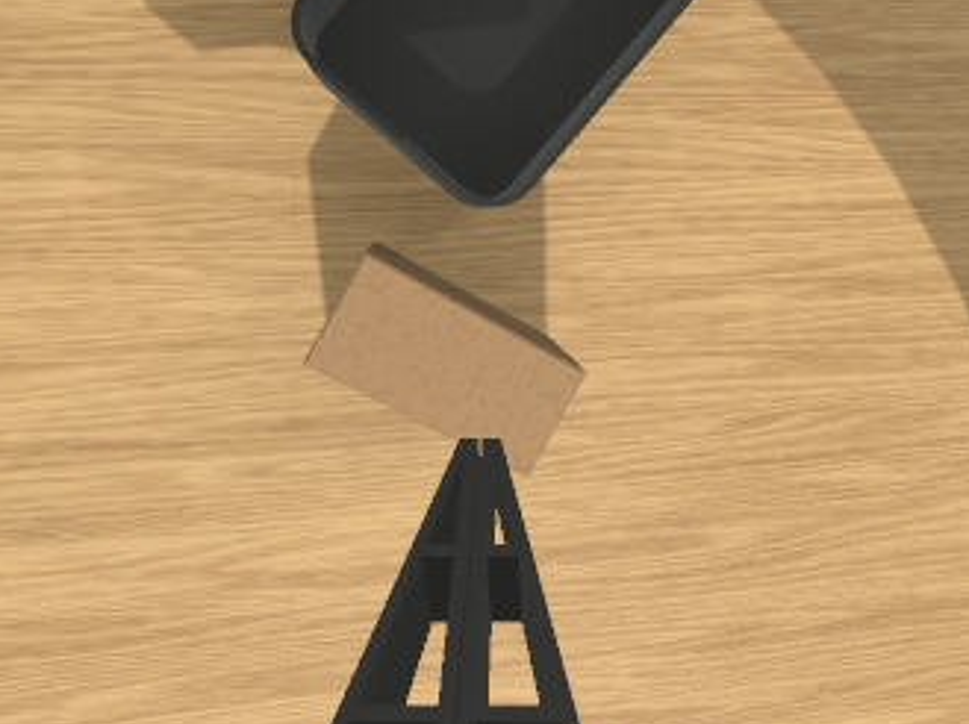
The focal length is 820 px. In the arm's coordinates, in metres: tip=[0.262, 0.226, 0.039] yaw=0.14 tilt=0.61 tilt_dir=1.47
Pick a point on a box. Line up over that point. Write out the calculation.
Box: pixel (446, 357)
Spot straight below the gripper: (459, 387)
Offset right in the picture ≈ -0.003 m
Offset up in the picture ≈ 0.007 m
Picture right, in the arm's axes = (cos(yaw), sin(yaw)) = (cos(0.14), sin(0.14)) = (0.990, 0.140)
Picture up, in the arm's axes = (-sin(yaw), cos(yaw)) = (-0.140, 0.990)
Move = offset right × picture right + offset up × picture up = -0.003 × (0.990, 0.140) + 0.007 × (-0.140, 0.990) = (-0.004, 0.007) m
Target = tip + move = (0.262, 0.226) + (-0.004, 0.007) = (0.258, 0.233) m
Distance to move = √((-0.004)² + 0.007²) = 0.008 m
Already lined up (within 0.02 m)? 0.008 < 0.02, so yes
